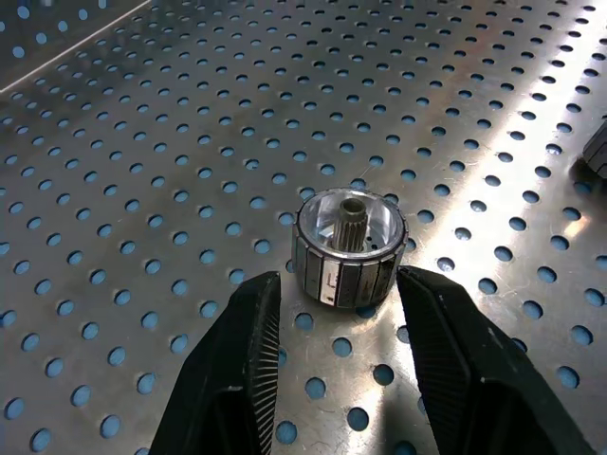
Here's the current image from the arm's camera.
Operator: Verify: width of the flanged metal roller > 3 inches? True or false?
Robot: False
